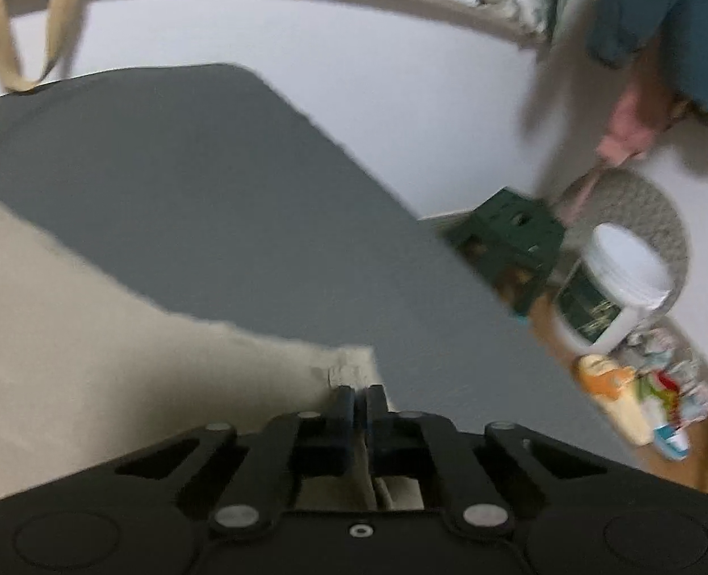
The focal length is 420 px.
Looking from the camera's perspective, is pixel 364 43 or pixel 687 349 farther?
pixel 687 349

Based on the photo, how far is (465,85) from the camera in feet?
2.660

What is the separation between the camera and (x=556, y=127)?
1.095 meters

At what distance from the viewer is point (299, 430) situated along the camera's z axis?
95 millimetres

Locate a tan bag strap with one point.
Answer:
(8,44)

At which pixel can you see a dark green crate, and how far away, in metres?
[513, 243], 0.812 metres

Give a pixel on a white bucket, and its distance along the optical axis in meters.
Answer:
[620, 281], 0.792 meters

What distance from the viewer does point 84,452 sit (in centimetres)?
13.1

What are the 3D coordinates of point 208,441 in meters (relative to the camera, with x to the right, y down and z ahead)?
(-0.031, 0.032, 0.081)

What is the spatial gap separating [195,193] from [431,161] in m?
0.747

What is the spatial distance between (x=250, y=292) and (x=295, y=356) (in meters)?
0.055

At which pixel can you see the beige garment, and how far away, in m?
[41,322], 0.167 m

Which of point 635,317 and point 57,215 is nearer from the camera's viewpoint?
point 57,215

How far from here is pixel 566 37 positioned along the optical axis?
83.8 centimetres

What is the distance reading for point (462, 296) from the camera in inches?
10.22

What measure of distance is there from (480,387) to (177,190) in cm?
23.4

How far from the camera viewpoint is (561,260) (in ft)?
3.203

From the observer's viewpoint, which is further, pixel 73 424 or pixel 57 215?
pixel 57 215

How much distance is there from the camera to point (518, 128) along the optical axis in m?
1.010

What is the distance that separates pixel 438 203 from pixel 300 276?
872 millimetres

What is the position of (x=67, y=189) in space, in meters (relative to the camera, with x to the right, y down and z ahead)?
(-0.208, -0.073, 0.252)
